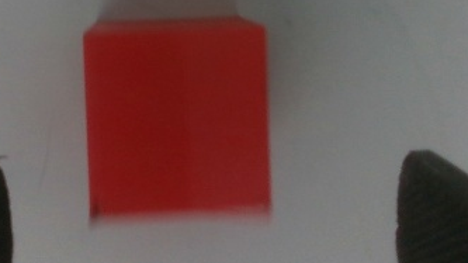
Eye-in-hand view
jaw tips to the red cube forward along the tool axis: 4.7 centimeters.
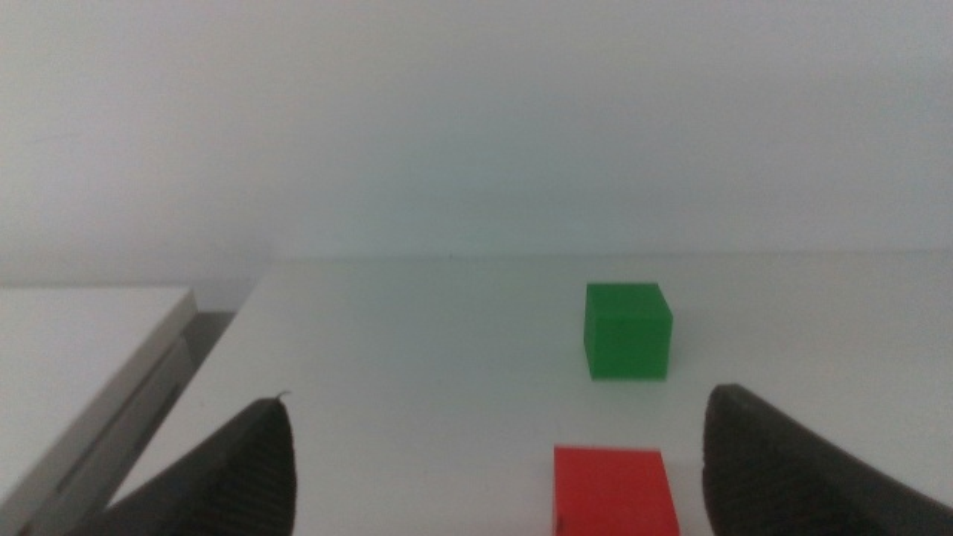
jaw tips to the red cube forward along the tool axis: 13.4 centimeters.
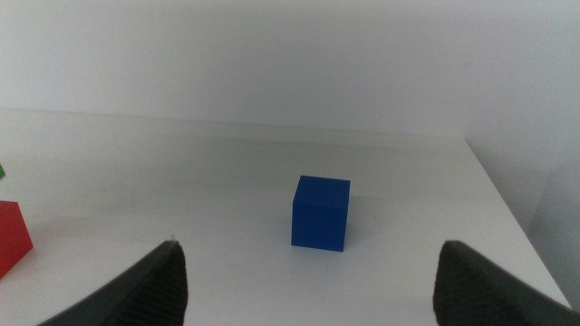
jaw tips to the red cube forward along the tool axis: 20.6 centimeters.
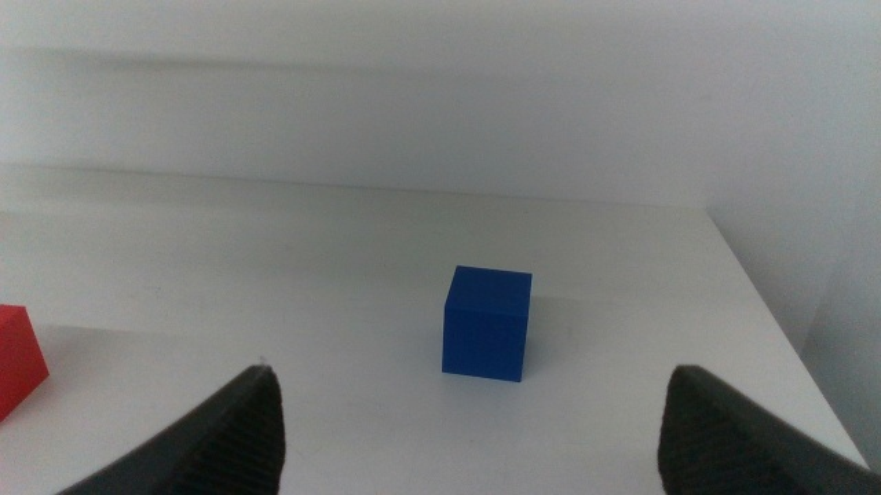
jaw tips to the red cube forward along the tool axis: 20.5 centimeters.
